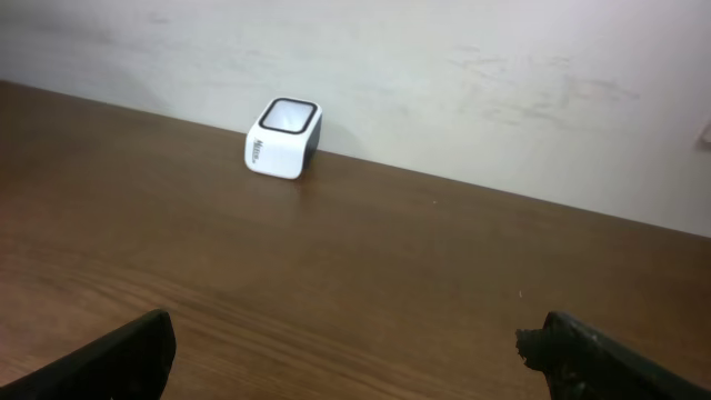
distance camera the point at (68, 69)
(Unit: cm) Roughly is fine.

Depth: 72 cm.

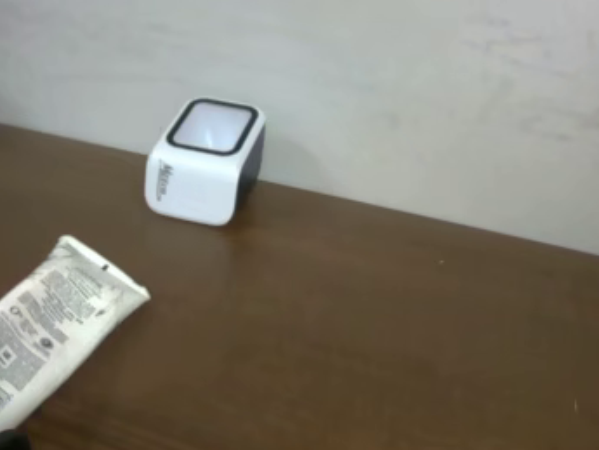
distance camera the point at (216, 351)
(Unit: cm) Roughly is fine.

Depth: 38 cm.

